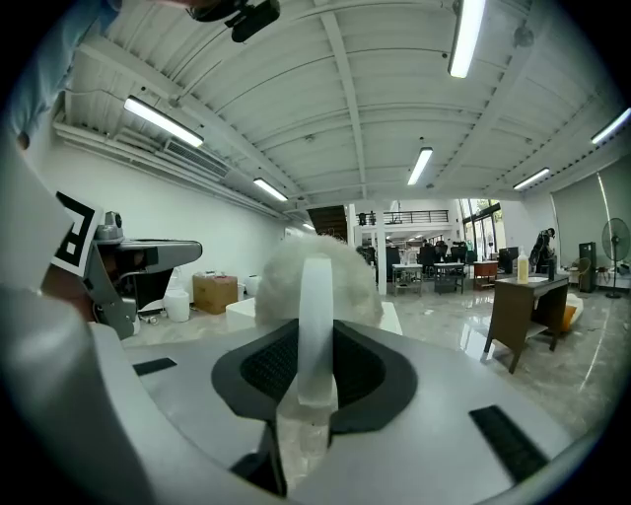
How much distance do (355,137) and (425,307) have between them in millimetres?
3306

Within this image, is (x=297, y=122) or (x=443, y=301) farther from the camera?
(x=443, y=301)

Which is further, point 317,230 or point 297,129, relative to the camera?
point 317,230

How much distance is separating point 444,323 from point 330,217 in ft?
14.52

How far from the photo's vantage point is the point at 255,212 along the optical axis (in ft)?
14.98

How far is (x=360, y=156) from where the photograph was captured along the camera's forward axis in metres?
2.29

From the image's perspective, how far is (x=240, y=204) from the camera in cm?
384.8

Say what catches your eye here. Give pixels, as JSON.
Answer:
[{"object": "flat white handle", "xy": [315, 297]}]

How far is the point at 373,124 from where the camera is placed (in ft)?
5.67

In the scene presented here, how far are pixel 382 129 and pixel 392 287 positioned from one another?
3762 millimetres

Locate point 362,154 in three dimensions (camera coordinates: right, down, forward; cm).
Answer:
(73.3, -158.5, 222.6)

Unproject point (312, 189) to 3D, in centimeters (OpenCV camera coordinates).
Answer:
(-18.9, -164.5, 403.1)

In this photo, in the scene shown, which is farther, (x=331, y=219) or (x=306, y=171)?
(x=331, y=219)

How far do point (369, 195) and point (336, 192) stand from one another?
94.6 cm

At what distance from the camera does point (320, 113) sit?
1597 mm

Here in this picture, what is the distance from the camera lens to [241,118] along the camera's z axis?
1.54 metres

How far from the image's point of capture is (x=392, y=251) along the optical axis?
4.04 metres

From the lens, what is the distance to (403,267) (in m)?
3.58
